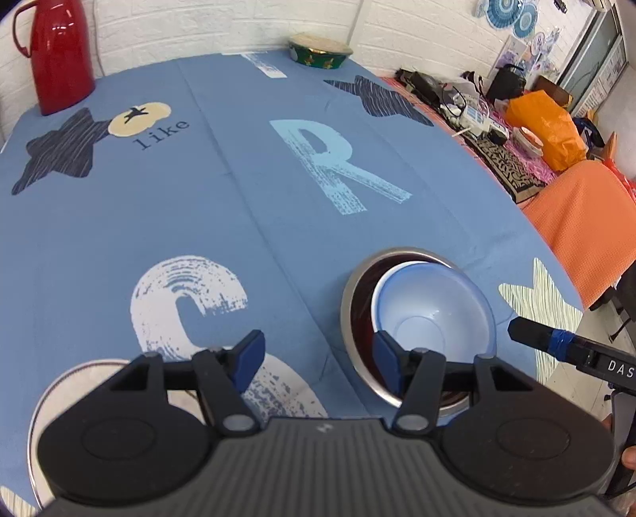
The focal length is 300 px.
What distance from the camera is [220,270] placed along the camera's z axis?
25.5 cm

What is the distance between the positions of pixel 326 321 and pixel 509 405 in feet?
0.662

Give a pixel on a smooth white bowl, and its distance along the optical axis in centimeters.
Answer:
[431, 313], 24.7 centimeters

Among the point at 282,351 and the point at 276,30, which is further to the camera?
the point at 276,30

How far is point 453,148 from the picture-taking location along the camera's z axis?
1.672 feet

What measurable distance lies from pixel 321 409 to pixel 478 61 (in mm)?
1441

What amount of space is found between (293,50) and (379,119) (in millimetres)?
307

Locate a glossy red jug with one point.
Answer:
(59, 55)

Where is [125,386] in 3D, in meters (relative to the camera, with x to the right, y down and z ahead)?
(-0.063, 0.038, 0.071)

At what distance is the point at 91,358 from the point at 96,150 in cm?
29.4

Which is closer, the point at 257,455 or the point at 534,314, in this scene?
the point at 257,455

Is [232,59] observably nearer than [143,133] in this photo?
No

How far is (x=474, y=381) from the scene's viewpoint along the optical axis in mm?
80

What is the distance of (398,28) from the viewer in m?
0.709

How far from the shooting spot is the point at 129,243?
242 mm

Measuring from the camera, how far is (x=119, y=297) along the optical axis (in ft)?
0.697

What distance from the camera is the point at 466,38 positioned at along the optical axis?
0.828 m

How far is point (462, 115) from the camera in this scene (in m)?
0.803

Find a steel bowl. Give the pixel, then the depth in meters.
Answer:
(359, 278), 0.230 meters

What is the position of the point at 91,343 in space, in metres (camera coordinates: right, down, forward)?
(-0.198, 0.066, 0.183)

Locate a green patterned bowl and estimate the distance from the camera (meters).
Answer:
(320, 52), 0.543 meters
